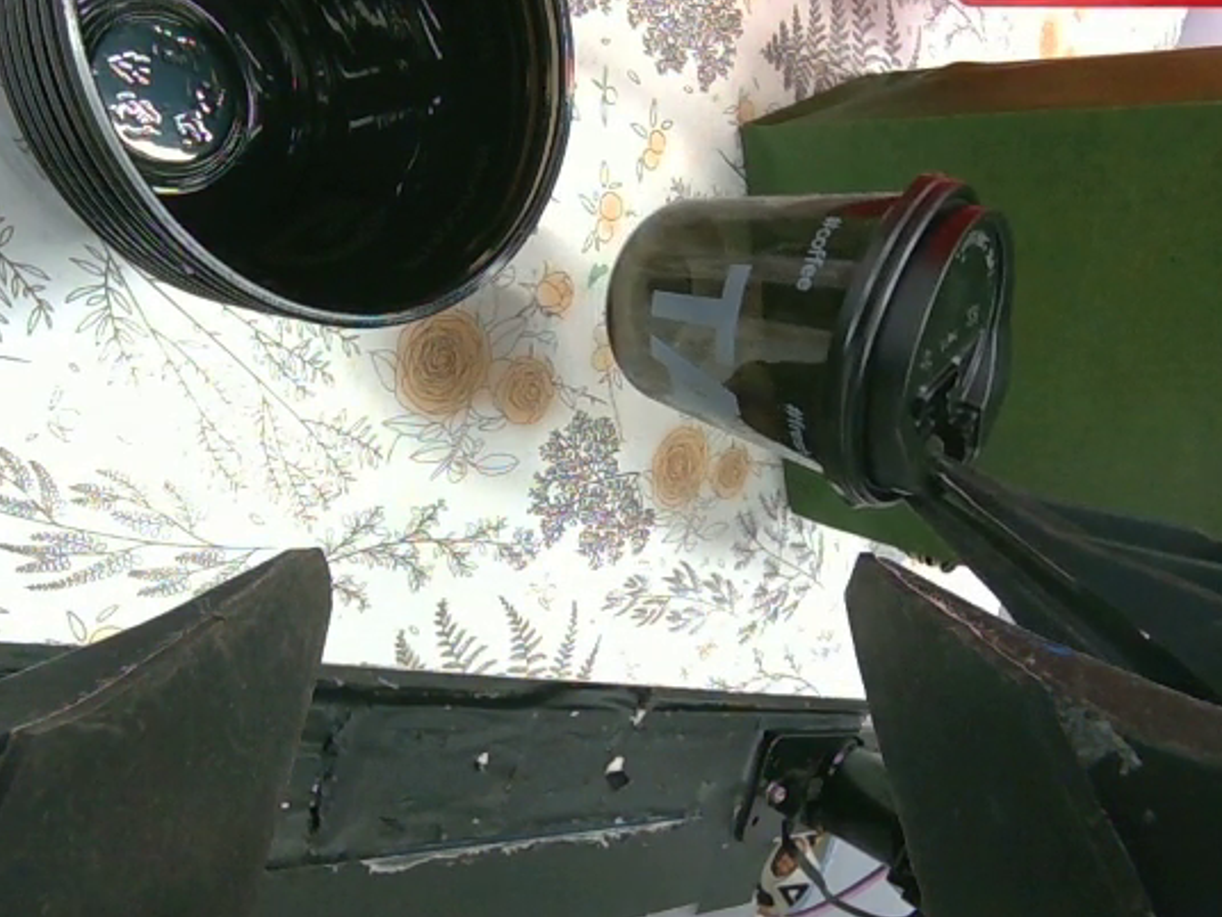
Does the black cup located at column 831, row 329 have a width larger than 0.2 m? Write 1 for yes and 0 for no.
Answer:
0
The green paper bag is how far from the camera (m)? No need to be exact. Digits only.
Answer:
0.28
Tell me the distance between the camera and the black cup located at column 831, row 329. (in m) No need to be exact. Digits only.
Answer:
0.21
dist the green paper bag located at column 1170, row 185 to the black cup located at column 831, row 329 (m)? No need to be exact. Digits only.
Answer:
0.16
